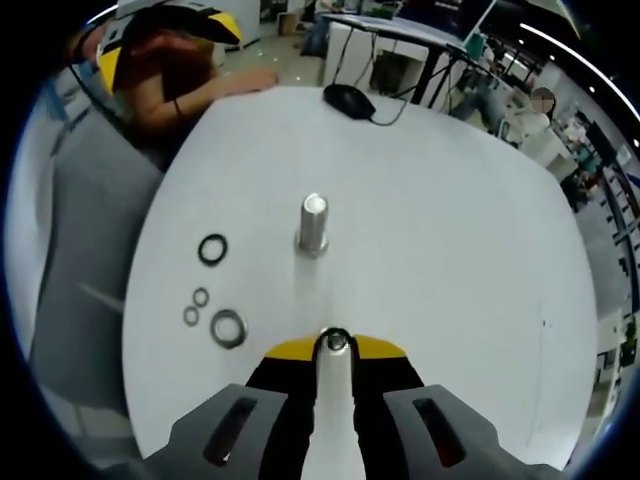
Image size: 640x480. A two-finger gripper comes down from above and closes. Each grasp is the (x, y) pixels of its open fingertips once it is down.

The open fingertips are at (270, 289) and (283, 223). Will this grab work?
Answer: No

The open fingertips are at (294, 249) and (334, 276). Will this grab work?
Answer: No

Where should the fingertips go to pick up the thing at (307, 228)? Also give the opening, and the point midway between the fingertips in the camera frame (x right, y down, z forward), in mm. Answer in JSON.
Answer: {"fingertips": [[279, 215], [349, 237]], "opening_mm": 61, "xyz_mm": [-12, -14, 172]}

